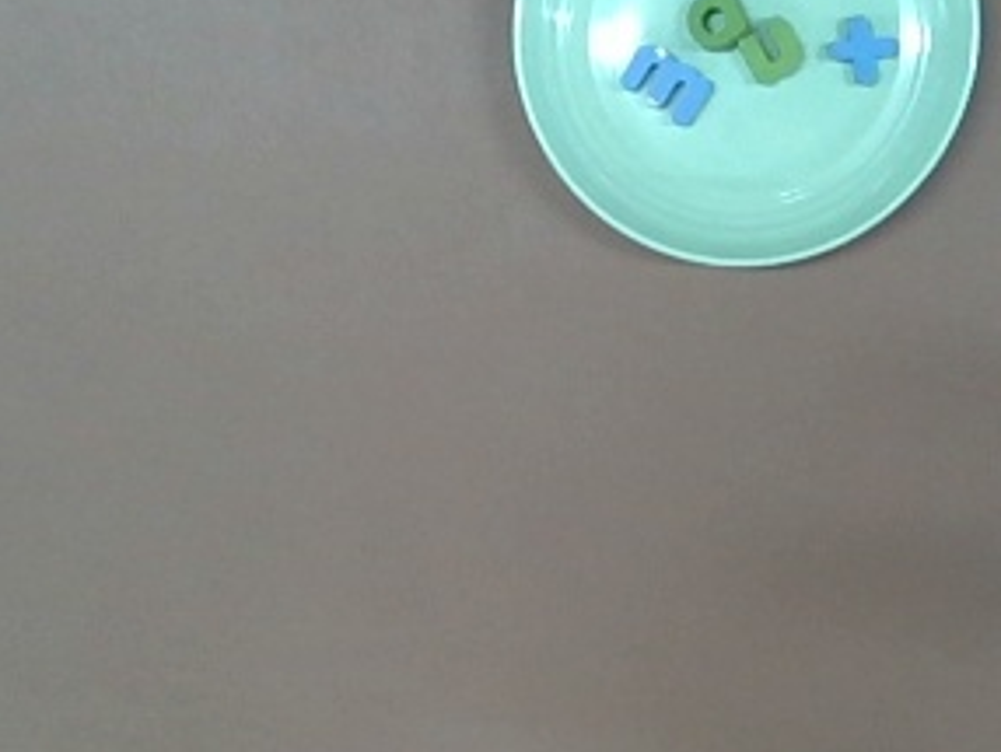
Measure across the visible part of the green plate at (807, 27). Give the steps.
Physical span ≈ 20.0 cm
Edges: (516, 27), (981, 27)
Span in the image = 981 − 516 = 465 px
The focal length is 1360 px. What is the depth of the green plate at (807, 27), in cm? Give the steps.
Distance = focal length × physical span / span in the image = 1360 × 20.0 / 465 = 58.5 cm
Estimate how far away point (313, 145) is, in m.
0.62
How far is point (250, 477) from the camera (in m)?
0.65
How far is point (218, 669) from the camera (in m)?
0.67
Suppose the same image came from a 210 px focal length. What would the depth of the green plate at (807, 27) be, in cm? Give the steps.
Distance = focal length × physical span / span in the image = 210 × 20.0 / 465 = 9.0 cm
